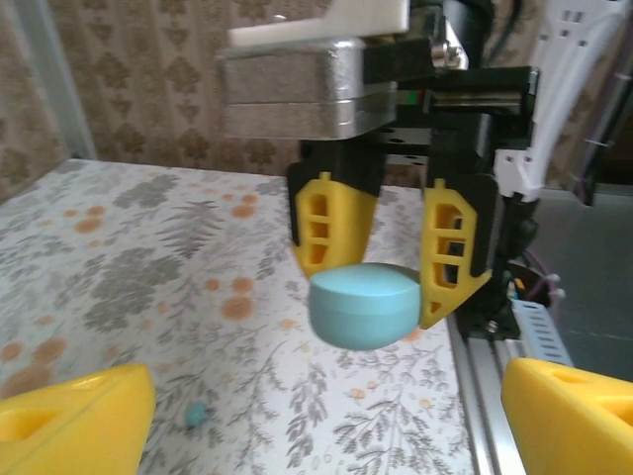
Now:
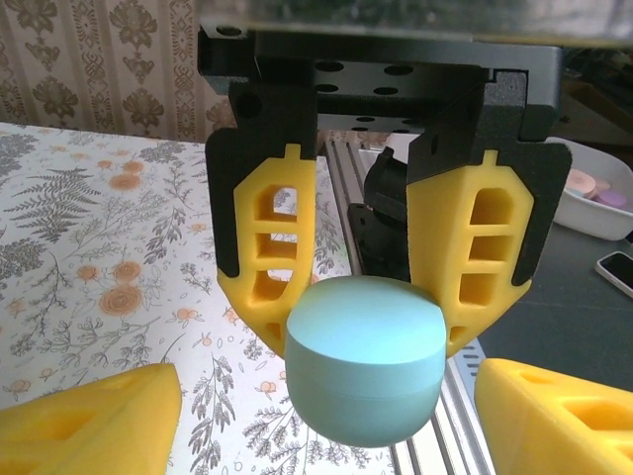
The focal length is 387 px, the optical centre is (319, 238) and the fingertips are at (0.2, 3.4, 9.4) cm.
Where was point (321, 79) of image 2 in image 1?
[390, 136]
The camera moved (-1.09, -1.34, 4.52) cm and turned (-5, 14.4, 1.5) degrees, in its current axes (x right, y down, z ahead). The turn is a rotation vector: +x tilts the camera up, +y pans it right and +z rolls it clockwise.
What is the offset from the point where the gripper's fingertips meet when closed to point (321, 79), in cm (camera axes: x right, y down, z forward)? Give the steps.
In image 1: (390, 136)
Lens distortion: small
Corrected for the turn = (390, 136) rotated by (5, -14.4, -1.5) degrees = (289, 100)
Disparity in x = 289 - 321 = -32 px
Pixels from centre = 289 - 319 = -30 px
Depth = (focal length * move right - pixels from centre * move ahead) / disparity = (387 * (-1.09) - (-30) * 4.52) / (-32) = (-421.83 - (-135.6)) / (-32) = -286.23 / (-32) = 8.9 cm
Right of the camera = (x - centre x) * depth / focal length = (321 - 319) * 8.9 / 387 = 0.0 cm
Down from the camera = (y - centre y) * depth / focal length = (79 - 238) * 8.9 / 387 = -3.7 cm
From the fingertips = (right, down, depth) - fingertips = (0.0, -3.7, 8.9) - (0.2, 3.4, 9.4) = (-0.2, -7.1, -0.5) cm
Between the fingers? no
